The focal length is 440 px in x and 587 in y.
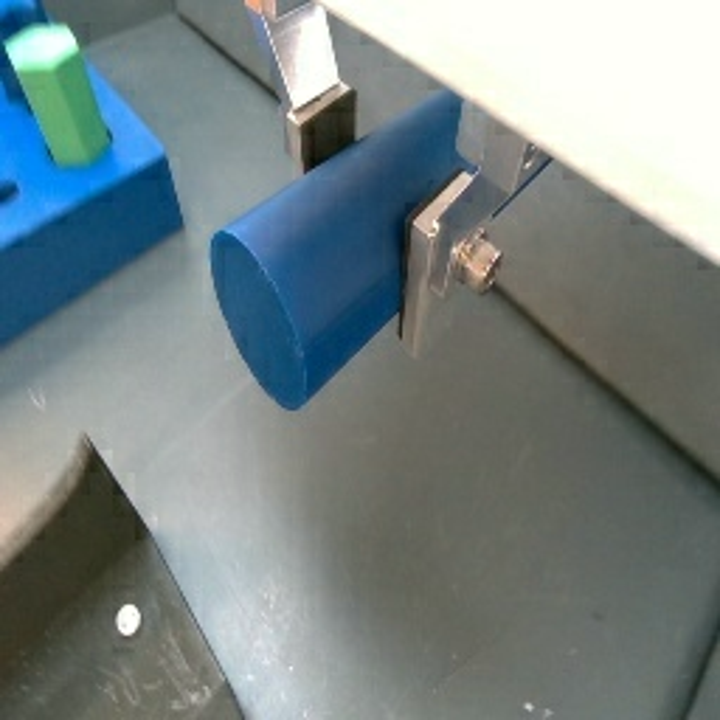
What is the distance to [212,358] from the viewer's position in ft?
0.934

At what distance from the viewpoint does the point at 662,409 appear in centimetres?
26.2

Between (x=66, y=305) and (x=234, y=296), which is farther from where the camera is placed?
(x=66, y=305)

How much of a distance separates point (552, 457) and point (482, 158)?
20.0 centimetres

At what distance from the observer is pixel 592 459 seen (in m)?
0.260

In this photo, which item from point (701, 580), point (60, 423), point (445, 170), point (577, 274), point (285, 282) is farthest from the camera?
point (577, 274)

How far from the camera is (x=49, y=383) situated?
0.272 meters

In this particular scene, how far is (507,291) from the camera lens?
1.021 ft

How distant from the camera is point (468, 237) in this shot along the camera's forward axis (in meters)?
0.110

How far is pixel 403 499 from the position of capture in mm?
245

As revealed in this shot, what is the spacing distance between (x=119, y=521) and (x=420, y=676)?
0.151 meters

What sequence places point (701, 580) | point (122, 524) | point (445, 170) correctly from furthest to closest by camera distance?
point (701, 580)
point (122, 524)
point (445, 170)

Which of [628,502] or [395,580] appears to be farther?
[628,502]

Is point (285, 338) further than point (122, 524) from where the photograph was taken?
No

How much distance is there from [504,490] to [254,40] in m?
0.400

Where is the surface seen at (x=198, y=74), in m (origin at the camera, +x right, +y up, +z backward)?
(-0.158, 0.221, -0.448)

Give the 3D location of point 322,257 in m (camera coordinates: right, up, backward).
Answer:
(-0.007, 0.018, -0.104)

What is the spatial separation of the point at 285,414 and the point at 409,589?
10.4 cm

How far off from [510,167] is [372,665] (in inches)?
7.15

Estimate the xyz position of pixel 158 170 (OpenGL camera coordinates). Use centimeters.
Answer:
(-13.5, 10.0, -30.6)

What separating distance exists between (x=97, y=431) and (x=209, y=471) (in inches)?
2.84

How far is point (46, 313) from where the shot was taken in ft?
0.965

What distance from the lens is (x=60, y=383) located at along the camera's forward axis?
0.893 ft
